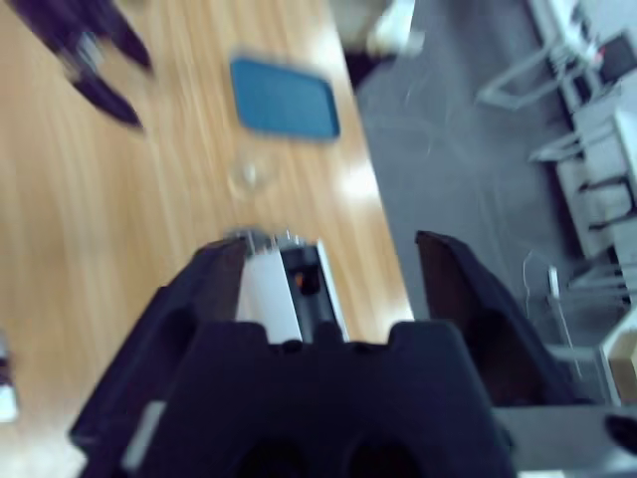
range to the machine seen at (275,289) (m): 0.33
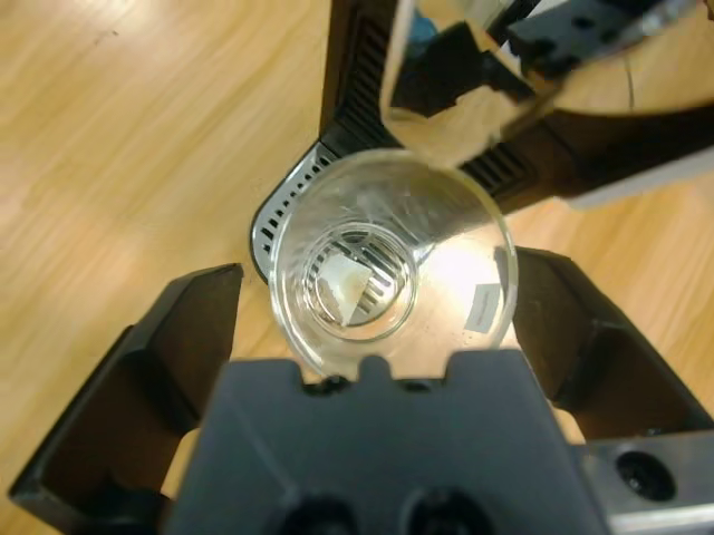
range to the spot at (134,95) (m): 0.18
